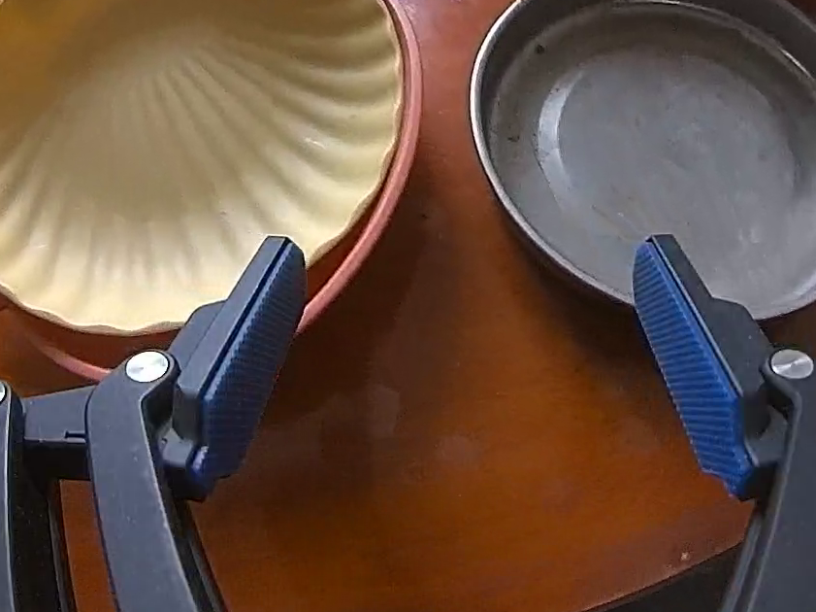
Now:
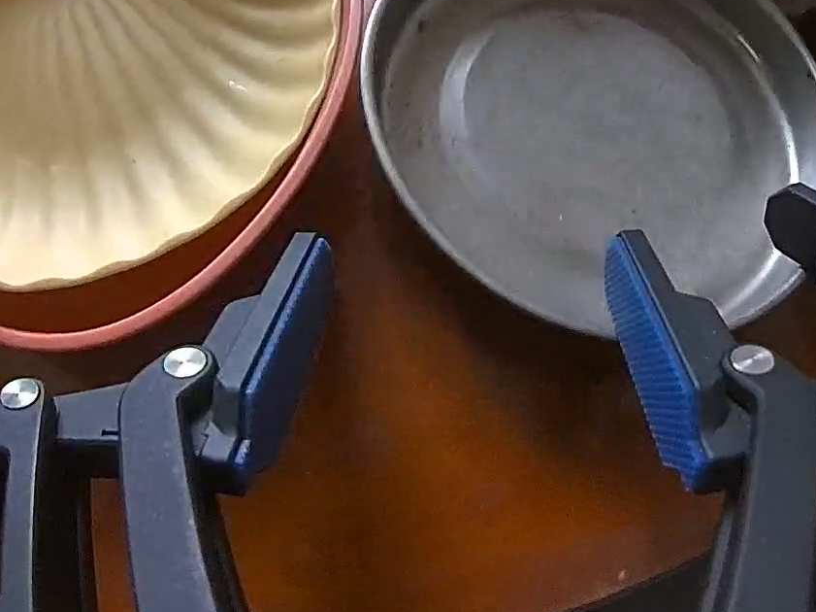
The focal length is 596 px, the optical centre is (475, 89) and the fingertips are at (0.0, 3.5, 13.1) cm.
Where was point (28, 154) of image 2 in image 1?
[125, 213]
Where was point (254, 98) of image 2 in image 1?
[331, 153]
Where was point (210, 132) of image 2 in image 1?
[293, 186]
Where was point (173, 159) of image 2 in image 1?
[261, 211]
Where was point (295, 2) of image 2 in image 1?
[360, 63]
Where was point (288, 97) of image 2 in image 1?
[363, 151]
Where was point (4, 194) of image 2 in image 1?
[105, 249]
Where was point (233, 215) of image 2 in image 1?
[324, 258]
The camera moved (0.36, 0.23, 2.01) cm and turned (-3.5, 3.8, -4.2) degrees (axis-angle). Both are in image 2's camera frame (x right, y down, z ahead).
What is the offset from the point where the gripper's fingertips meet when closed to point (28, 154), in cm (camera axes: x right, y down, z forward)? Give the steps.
Same point in image 1: (125, 213)
Lens distortion: too large to triangulate
Estimated depth ≈ 12.3 cm
Right of the camera ≈ -11.7 cm
Down from the camera ≈ 1.7 cm
Offset = (right, down, depth) - fingertips = (-11.7, 1.7, 12.3) - (0.0, 3.5, 13.1) = (-11.7, -1.8, -0.8) cm
Would the fingertips close on that exact spot? no
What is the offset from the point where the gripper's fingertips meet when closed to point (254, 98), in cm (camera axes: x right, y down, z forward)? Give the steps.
Same point in image 1: (331, 153)
Lens distortion: too large to triangulate
Estimated depth ≈ 14.9 cm
Right of the camera ≈ -5.8 cm
Down from the camera ≈ 0.2 cm
Offset = (right, down, depth) - fingertips = (-5.8, 0.2, 14.9) - (0.0, 3.5, 13.1) = (-5.8, -3.3, 1.8) cm
Would the fingertips close on that exact spot? no
